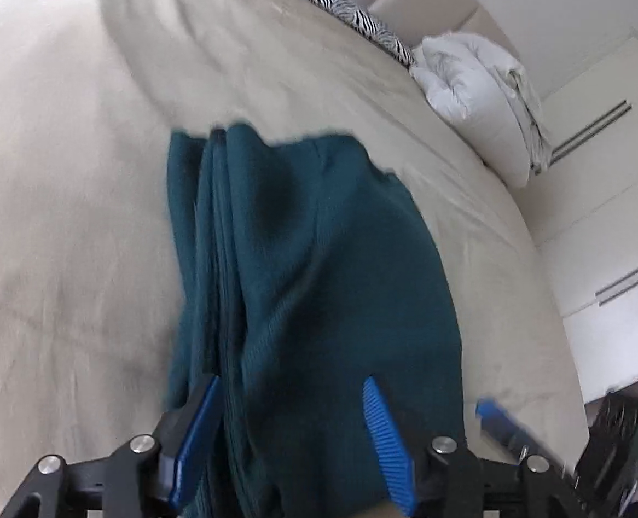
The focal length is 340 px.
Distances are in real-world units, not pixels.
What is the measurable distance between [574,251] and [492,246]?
1.461 meters

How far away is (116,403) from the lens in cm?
10.9

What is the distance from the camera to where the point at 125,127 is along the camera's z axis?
161mm

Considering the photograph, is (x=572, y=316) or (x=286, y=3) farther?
(x=572, y=316)

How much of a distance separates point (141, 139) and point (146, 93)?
55 millimetres

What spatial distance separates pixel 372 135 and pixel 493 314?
1.001ft

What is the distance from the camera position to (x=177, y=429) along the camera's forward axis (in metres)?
0.070

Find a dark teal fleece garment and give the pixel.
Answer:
(307, 297)

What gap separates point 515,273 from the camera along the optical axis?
66.0 cm

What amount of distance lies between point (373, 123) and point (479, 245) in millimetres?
270

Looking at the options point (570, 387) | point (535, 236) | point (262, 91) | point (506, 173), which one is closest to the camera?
point (262, 91)

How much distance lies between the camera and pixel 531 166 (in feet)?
4.088

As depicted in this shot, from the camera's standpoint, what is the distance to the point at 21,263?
0.303 ft

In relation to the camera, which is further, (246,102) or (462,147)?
(462,147)

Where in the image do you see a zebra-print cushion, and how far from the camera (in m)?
[362,23], 1.128 m

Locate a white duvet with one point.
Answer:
(483, 94)

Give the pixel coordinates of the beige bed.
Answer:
(7, 219)

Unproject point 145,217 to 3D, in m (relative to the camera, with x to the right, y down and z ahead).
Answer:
(-0.083, -0.021, 0.145)

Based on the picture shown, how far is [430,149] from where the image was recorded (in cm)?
65.1

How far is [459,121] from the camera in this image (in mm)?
1045

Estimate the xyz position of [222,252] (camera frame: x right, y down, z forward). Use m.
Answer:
(-0.042, -0.003, 0.143)
